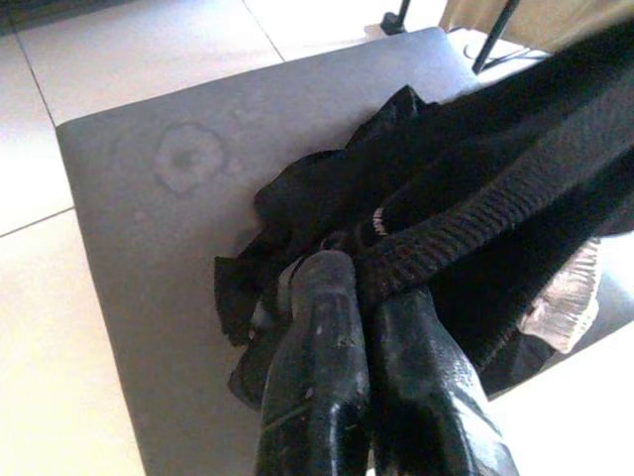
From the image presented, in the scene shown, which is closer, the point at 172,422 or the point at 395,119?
the point at 172,422

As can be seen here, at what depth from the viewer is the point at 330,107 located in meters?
0.512

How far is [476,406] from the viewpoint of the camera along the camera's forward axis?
0.056m

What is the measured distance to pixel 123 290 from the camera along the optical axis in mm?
415

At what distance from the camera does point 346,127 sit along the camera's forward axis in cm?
50.0

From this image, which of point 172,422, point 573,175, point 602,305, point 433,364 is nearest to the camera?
point 433,364

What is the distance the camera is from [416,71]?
55.5cm

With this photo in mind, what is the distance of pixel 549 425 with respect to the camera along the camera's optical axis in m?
0.793

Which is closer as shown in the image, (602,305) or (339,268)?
(339,268)

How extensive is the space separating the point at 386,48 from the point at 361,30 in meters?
0.584

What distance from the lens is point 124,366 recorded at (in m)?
0.395

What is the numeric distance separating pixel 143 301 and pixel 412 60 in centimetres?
46.9

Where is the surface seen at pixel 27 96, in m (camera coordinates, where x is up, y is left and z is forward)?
(0.324, 0.663, 0.917)

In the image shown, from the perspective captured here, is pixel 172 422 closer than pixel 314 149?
Yes

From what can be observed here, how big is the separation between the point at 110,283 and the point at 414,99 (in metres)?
0.391

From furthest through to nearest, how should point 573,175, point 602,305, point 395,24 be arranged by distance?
point 395,24
point 602,305
point 573,175

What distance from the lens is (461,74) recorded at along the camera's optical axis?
0.566 meters

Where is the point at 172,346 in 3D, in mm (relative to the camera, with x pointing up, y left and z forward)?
(-107, 142, 396)

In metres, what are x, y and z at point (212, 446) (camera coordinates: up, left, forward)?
(-0.192, 0.097, 0.369)

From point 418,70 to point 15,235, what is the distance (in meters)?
0.822

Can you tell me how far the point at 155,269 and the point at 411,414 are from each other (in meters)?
0.406

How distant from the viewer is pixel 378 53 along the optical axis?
563 millimetres

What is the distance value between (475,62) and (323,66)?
470mm
